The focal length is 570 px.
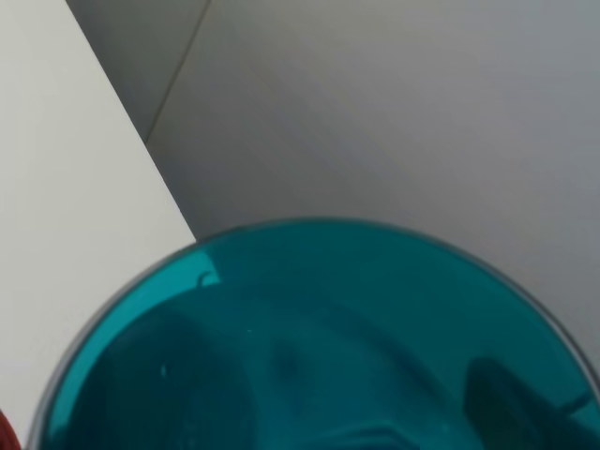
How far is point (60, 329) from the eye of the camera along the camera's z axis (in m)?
0.242

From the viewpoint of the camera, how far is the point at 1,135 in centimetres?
27.7
